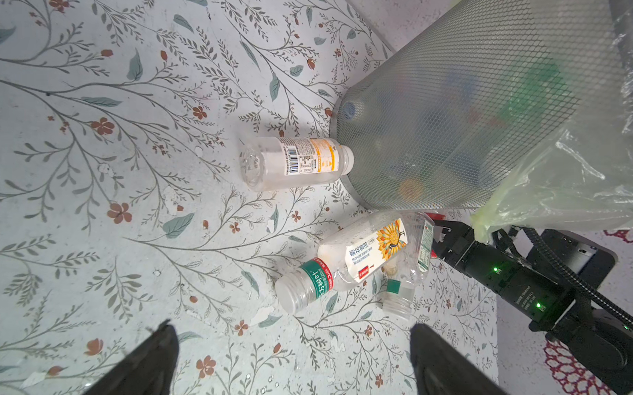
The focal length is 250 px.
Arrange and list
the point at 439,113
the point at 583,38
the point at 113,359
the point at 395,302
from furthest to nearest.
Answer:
the point at 395,302 > the point at 439,113 > the point at 113,359 > the point at 583,38

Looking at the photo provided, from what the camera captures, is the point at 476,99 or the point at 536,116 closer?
the point at 536,116

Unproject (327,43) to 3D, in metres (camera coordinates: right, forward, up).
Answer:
(0.017, 0.419, 0.244)

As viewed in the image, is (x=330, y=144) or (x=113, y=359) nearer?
(x=113, y=359)

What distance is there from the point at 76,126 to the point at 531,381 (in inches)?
38.85

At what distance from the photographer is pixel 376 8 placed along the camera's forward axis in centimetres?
52.1

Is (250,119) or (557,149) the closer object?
(557,149)

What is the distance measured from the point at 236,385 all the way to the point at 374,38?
586 millimetres

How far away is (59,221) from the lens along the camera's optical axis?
7.25 inches

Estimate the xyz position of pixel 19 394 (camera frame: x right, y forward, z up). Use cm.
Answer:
(-21.4, 15.9, -13.3)

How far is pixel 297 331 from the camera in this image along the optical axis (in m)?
0.31

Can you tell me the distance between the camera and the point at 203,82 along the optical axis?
274 millimetres

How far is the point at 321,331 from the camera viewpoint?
1.090ft

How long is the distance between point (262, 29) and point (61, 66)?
0.23 metres

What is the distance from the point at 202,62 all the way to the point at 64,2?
119 mm

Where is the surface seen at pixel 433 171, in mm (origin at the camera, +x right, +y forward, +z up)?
(135, 299, 28)

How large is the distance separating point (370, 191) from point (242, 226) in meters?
0.19

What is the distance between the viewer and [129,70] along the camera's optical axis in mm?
229

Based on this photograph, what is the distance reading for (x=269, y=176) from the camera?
0.838ft

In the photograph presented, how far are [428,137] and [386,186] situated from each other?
82 millimetres

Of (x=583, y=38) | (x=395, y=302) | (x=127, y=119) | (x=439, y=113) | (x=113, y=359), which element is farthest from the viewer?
(x=395, y=302)

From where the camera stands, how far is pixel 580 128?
18.4cm

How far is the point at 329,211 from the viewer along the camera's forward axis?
0.37m
